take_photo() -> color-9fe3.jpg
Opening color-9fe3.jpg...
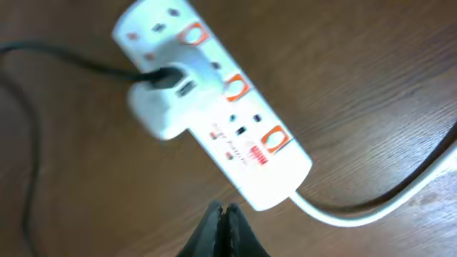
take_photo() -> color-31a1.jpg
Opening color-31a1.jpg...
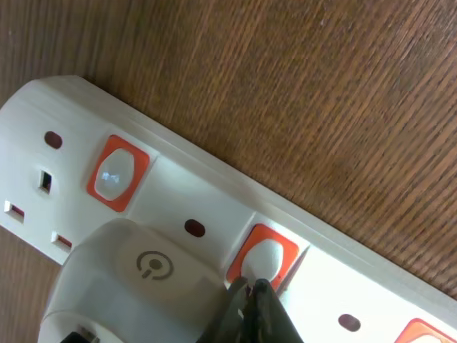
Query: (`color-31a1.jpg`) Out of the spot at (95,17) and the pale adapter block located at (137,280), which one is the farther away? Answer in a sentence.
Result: That would be the spot at (95,17).
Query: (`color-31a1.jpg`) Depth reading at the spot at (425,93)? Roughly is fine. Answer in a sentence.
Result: Its depth is about 89 mm.
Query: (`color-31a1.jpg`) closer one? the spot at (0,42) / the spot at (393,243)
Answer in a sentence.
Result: It looks like the spot at (393,243) is nearer.
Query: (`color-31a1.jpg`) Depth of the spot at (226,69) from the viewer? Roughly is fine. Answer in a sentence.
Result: It's 109 mm away.
